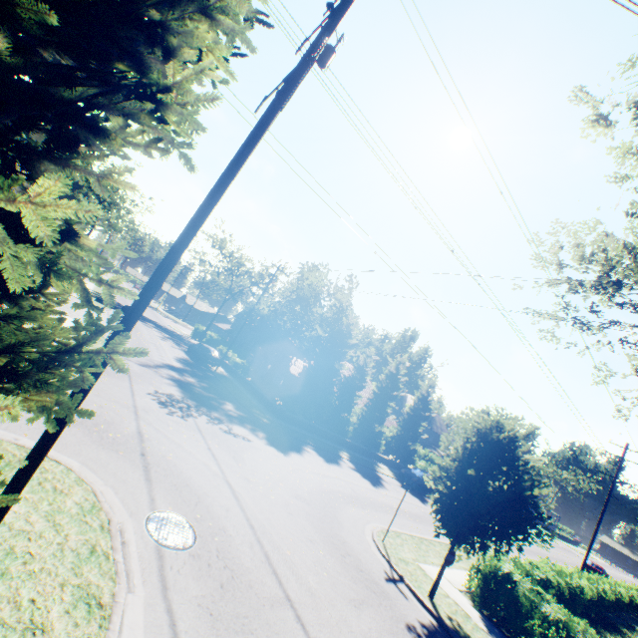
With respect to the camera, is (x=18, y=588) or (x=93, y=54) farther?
(x=18, y=588)

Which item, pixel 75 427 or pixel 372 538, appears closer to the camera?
pixel 75 427

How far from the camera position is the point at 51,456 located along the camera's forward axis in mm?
6688

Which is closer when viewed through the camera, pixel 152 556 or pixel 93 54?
pixel 93 54

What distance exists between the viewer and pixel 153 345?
84.3 ft

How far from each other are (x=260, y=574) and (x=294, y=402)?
18577 millimetres

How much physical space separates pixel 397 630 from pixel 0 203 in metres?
10.7

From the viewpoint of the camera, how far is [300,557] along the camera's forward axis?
8.32 metres

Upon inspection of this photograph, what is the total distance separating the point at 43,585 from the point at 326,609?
5.47m

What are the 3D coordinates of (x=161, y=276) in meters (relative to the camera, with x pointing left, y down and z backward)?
(2.53, -0.68, -5.14)

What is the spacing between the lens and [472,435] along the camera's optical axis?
438 inches

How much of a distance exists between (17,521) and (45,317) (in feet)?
15.4

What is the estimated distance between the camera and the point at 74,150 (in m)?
2.75

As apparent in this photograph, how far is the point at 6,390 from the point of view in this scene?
3.00m

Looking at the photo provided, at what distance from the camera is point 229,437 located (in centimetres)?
1445

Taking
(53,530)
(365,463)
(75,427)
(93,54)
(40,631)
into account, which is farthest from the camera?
(365,463)

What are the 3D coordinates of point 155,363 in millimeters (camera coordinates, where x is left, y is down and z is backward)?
(10386, 2809, -20203)

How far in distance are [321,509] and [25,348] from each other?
12.3m

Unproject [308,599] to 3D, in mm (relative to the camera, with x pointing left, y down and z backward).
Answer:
(228, 6123, -6961)

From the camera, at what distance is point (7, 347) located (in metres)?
2.22

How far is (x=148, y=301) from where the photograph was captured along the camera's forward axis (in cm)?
510

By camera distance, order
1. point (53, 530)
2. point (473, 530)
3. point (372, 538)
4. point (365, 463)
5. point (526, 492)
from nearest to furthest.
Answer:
point (53, 530), point (526, 492), point (473, 530), point (372, 538), point (365, 463)

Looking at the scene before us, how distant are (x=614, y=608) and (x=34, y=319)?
129 feet
